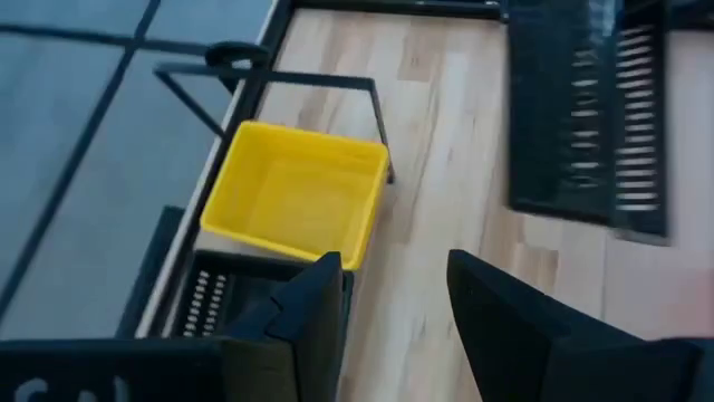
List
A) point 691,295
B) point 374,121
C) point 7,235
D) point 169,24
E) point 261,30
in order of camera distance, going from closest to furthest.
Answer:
point 691,295
point 374,121
point 261,30
point 7,235
point 169,24

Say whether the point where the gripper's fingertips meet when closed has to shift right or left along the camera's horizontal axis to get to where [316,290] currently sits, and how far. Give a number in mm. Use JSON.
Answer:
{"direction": "left", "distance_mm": 20}

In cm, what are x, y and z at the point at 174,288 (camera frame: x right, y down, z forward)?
(-22.1, 10.0, 42.6)

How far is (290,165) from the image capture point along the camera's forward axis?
1.317 feet

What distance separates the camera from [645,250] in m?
0.367

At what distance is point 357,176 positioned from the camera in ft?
1.246

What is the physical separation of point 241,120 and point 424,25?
0.288 metres

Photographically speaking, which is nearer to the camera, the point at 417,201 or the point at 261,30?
the point at 417,201

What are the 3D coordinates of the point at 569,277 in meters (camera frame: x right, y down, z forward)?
(0.217, 0.075, 0.372)

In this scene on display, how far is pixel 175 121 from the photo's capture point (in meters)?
1.683

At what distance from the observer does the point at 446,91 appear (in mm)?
466

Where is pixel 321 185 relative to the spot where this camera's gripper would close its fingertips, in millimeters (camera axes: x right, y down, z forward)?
(-52, -39, 283)

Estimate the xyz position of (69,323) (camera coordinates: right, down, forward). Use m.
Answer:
(-1.179, 0.480, 1.449)

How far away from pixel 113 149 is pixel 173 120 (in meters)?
0.325

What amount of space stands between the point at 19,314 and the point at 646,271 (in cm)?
211.1

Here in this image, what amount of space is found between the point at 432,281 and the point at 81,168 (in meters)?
1.933

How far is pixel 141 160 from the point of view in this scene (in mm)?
1646

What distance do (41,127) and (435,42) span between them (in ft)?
7.235

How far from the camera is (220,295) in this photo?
359 mm

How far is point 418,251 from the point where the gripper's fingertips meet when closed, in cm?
30.5

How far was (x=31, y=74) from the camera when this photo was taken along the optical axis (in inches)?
78.23

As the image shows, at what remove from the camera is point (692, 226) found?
0.366 meters

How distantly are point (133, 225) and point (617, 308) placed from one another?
1709mm

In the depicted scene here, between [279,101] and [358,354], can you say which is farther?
[279,101]

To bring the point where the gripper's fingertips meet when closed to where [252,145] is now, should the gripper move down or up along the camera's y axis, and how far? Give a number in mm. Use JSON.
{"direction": "up", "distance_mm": 80}

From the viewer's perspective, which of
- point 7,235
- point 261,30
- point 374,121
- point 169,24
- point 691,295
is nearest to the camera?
point 691,295

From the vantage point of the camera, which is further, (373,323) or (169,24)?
(169,24)
